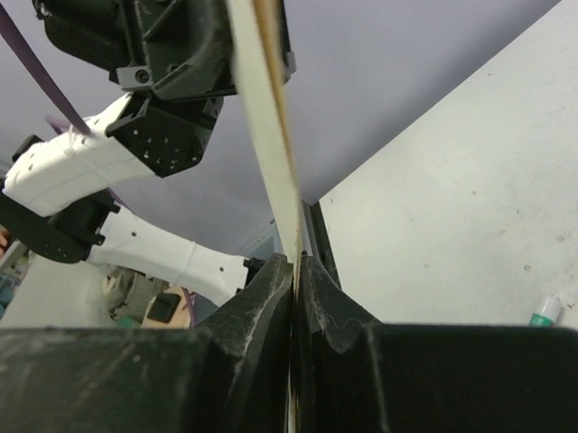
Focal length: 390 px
Q1. From fingertips to the glue tube, what's the distance in cm? Tell me briefly.
A1. Estimated at 34.8 centimetres.

